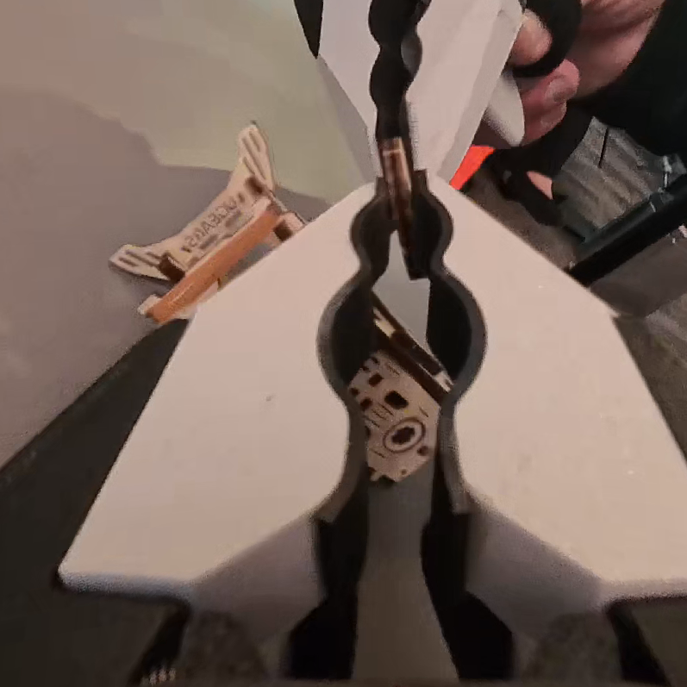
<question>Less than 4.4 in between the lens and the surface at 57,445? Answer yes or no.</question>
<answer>Yes</answer>
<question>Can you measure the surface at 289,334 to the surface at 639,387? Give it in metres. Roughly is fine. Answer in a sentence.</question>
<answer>Going straight from the surface at 289,334 to the surface at 639,387 covers 0.04 m.</answer>
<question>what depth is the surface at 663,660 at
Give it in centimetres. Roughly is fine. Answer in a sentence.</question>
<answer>From the lens, the surface at 663,660 is about 6 cm away.</answer>
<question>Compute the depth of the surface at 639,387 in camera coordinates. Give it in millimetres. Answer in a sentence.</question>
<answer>The surface at 639,387 has a depth from the camera of 82 mm.</answer>
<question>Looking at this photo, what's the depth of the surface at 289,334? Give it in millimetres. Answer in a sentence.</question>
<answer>The estimated depth of the surface at 289,334 from the camera is 94 mm.</answer>
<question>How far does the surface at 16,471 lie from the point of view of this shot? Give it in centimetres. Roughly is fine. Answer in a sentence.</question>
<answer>The surface at 16,471 lies at roughly 8 cm from the camera.</answer>
